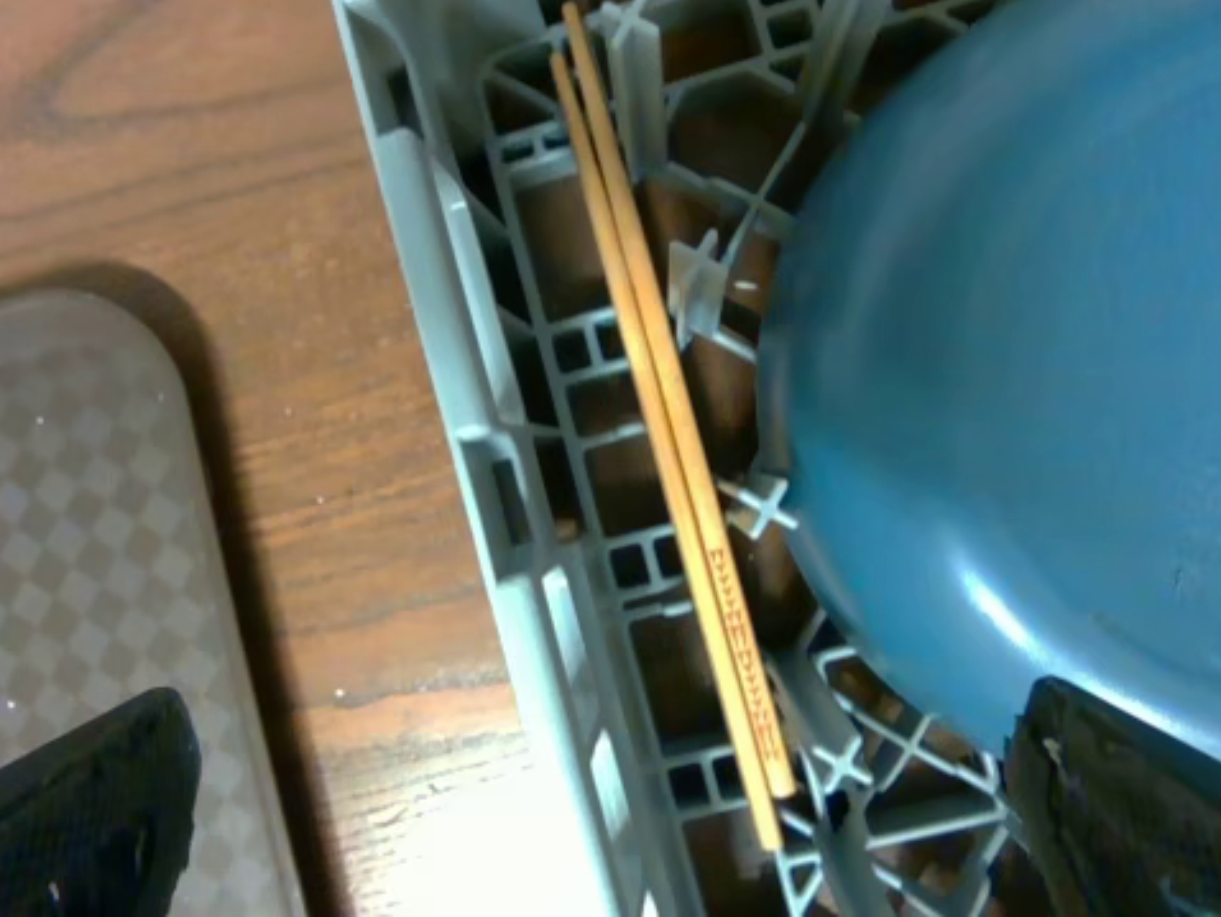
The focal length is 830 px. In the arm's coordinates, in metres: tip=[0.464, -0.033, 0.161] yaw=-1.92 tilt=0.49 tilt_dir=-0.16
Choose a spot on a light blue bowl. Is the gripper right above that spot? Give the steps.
Light blue bowl: pixel (1089, 330)
Going straight down, the gripper lands at: (643, 599)
Gap right in the picture ≈ 0.087 m
Gap up in the picture ≈ 0.062 m
Picture right, in the arm's axes = (cos(yaw), sin(yaw)) = (cos(-1.92), sin(-1.92)) = (-0.342, -0.940)
Picture up, in the arm's axes = (-sin(yaw), cos(yaw)) = (0.940, -0.342)
Move = gap right × picture right + gap up × picture up = 0.087 × (-0.342, -0.940) + 0.062 × (0.940, -0.342) = (0.029, -0.103) m
Target = tip + move = (0.464, -0.033) + (0.029, -0.103) = (0.493, -0.136) m
Distance to move = √(0.029² + (-0.103)²) = 0.107 m
Lined up (within 0.02 m)? 0.107 ≥ 0.02, so no
